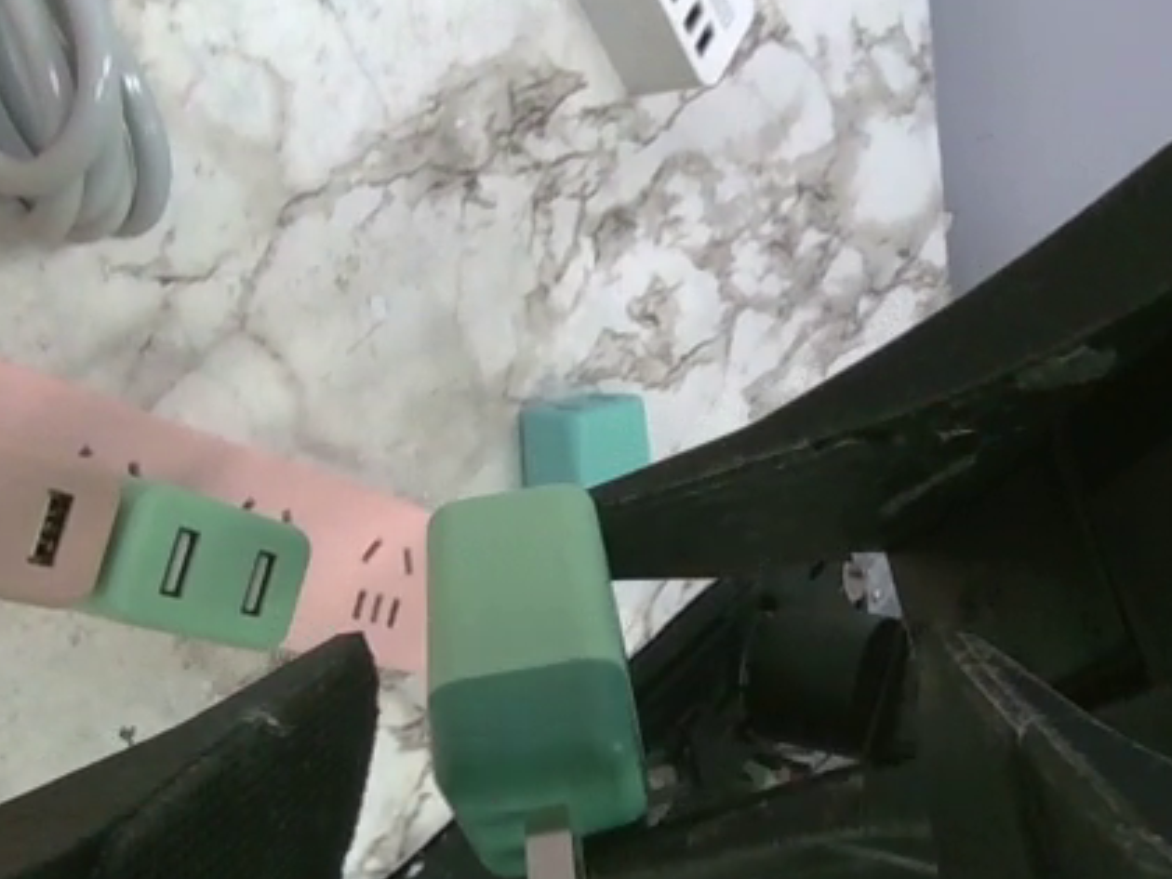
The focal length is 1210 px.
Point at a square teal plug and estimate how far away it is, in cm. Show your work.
Pixel: (202, 573)
Edge pixels: (180, 636), (223, 503)
Apparent size = sqrt((223 - 180)^2 + (636 - 503)^2) = 140 px
Actual size ≈ 2.5 cm
Distance = focal length * actual size / apparent size = 1210 * 2.5 / 140 = 21.6 cm
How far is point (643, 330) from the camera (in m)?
0.45
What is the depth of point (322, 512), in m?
0.30
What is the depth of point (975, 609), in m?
0.22
